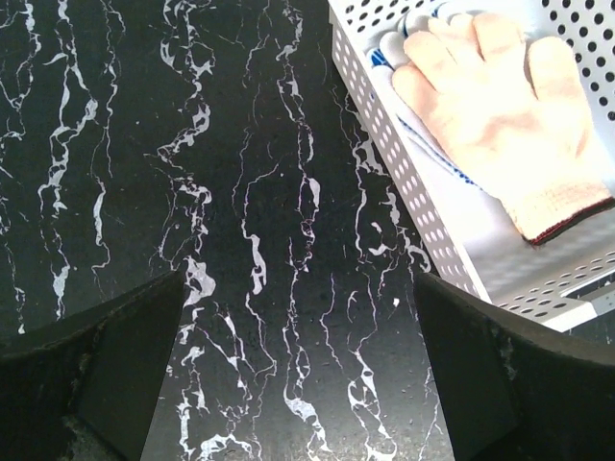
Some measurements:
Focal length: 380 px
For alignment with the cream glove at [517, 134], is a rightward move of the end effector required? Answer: yes
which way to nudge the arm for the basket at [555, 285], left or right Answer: right
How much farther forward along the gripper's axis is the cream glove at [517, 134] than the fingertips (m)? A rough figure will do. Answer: 0.17 meters
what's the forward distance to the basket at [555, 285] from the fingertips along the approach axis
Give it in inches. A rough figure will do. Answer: 3 inches
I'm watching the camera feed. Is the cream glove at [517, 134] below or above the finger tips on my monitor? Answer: above
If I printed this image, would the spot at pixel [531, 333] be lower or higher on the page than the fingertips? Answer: lower
